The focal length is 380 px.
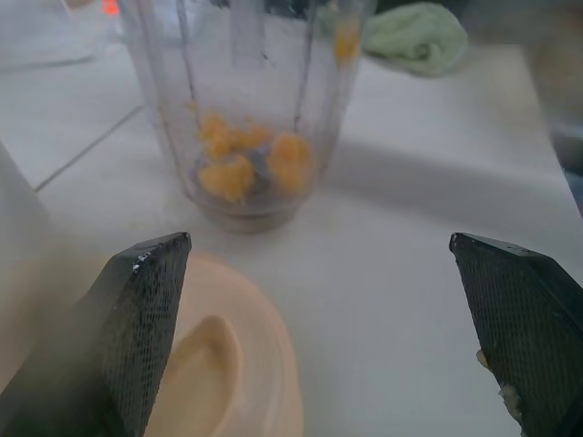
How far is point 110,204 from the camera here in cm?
25.3

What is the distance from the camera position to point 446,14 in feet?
1.535

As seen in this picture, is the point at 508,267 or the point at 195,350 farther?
the point at 195,350

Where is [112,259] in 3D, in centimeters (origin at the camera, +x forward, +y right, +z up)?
(7.2, -3.5, -0.8)

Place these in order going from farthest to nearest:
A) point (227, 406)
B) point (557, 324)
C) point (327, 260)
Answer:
point (327, 260) > point (227, 406) > point (557, 324)

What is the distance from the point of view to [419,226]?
0.851 feet

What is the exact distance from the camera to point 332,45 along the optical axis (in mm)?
158

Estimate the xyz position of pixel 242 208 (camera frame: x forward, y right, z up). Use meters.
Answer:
(0.217, -0.028, 0.006)

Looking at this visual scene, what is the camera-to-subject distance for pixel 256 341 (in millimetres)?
161

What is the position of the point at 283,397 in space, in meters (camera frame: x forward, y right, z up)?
(0.146, -0.003, -0.069)

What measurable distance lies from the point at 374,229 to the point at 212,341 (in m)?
0.135

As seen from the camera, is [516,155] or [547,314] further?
[516,155]

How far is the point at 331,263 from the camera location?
229mm

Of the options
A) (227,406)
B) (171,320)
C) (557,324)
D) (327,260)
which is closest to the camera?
(557,324)

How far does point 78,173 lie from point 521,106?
1.484ft

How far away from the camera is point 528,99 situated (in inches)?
17.30

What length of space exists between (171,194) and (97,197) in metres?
0.050

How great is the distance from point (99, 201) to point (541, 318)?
0.257 meters

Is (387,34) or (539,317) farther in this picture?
(387,34)

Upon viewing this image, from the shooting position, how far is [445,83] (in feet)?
1.473

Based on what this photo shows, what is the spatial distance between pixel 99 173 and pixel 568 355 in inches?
11.39

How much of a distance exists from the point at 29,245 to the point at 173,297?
0.134m

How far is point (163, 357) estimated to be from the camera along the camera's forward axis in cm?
8.1
